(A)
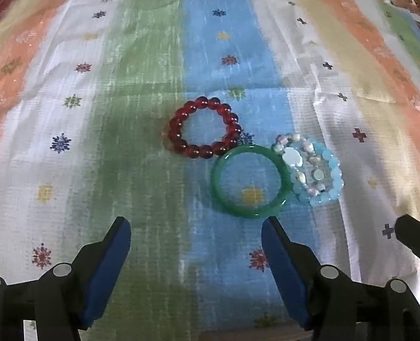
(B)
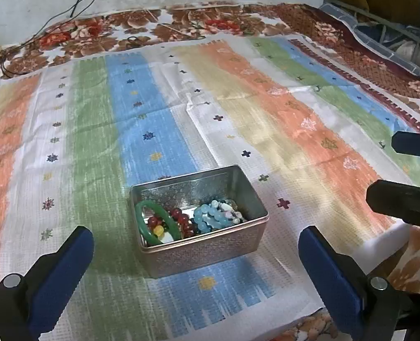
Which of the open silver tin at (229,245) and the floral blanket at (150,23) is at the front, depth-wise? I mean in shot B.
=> the open silver tin
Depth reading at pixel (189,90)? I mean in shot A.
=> 27.1 centimeters
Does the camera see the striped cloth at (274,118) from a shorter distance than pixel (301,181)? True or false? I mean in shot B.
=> false
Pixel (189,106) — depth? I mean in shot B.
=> 52.0 centimeters
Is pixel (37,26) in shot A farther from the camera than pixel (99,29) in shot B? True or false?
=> false
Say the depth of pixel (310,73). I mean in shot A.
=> 29.7 centimeters
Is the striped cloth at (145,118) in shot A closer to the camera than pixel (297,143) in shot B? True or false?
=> true
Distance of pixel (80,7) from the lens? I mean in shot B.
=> 79.0 centimeters
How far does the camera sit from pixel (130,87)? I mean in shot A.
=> 26.6 centimeters
